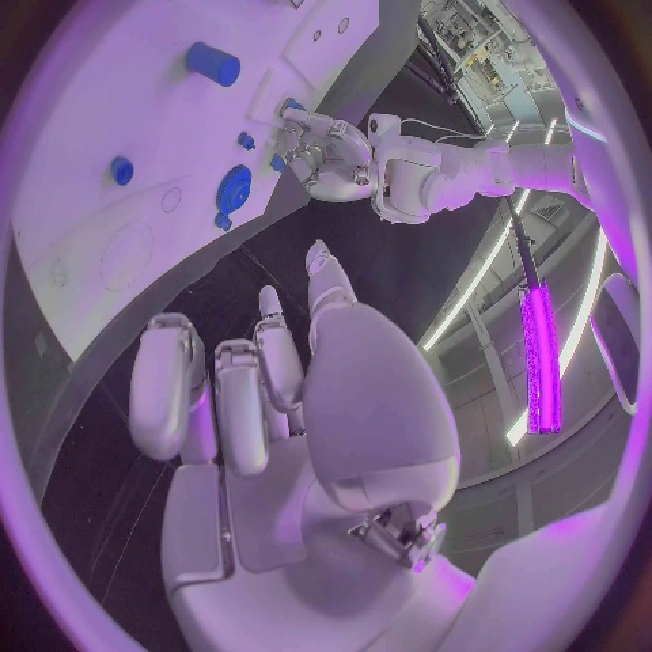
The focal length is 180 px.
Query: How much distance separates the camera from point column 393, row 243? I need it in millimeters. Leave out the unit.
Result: 1013
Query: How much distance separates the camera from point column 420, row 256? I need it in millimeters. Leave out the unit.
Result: 1045
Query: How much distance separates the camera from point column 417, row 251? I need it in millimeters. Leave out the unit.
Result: 1036
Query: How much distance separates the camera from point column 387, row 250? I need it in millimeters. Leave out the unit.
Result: 1028
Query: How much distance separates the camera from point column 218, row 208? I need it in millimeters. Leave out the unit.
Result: 217
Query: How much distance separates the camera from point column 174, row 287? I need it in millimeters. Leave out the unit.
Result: 226
